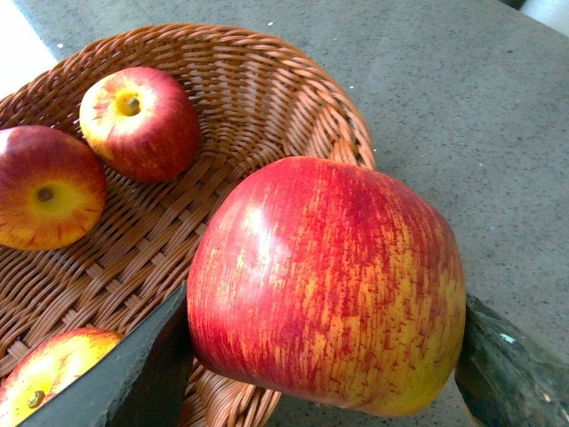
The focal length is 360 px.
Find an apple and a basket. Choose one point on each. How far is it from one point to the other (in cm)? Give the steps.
Apple: at (324, 285), depth: about 6.7 cm
Basket: at (267, 81), depth: about 25.0 cm
Gap in the image plane: about 11.0 cm
Depth gap = 25.0 - 6.7 = 18.3 cm
Total distance = sqrt(gap in the image plane^2 + depth gap^2) = sqrt(11.0^2 + 18.3^2) = 21.4 cm
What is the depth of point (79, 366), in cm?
15.2
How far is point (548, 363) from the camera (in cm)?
6.7
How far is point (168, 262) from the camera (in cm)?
23.0
